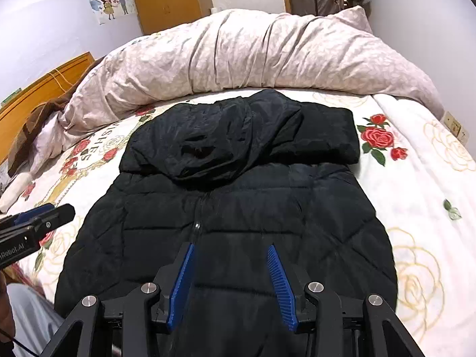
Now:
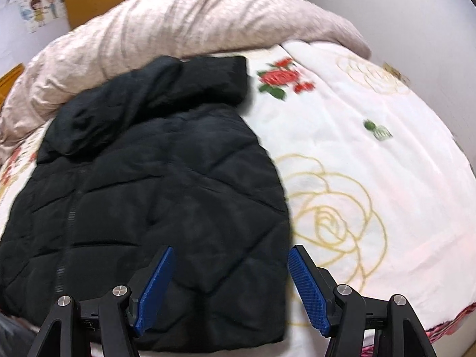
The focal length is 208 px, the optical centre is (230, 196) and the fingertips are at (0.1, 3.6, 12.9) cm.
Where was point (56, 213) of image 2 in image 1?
[167, 244]
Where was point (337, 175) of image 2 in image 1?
[422, 250]
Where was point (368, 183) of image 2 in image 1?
[440, 258]
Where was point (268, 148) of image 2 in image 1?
[382, 222]
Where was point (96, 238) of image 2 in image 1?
[231, 284]
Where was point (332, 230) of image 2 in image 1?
[414, 294]
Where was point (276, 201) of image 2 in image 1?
[392, 274]
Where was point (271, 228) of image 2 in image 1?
[385, 294]
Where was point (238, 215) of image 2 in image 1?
[366, 282]
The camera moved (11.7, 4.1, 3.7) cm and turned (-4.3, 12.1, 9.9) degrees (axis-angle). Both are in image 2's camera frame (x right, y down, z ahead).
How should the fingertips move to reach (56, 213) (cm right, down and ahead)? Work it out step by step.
In image 1: (167, 244)
Lens distortion: too large to triangulate
Depth ≈ 21.7 cm
Right of the camera ≈ -24.8 cm
Down from the camera ≈ 2.5 cm
From the fingertips = (right, down, depth) − fingertips = (-24.8, 2.5, 21.7) − (0.1, 3.6, 12.9) = (-24.9, -1.1, 8.8) cm
Between the fingers? no
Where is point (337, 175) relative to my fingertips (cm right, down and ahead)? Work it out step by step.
In image 1: (422, 250)
Lens distortion: too large to triangulate
Depth ≈ 21.9 cm
Right of the camera ≈ 12.5 cm
Down from the camera ≈ -2.5 cm
From the fingertips = (right, down, depth) − fingertips = (12.5, -2.5, 21.9) − (0.1, 3.6, 12.9) = (12.4, -6.1, 9.0) cm
Between the fingers? no
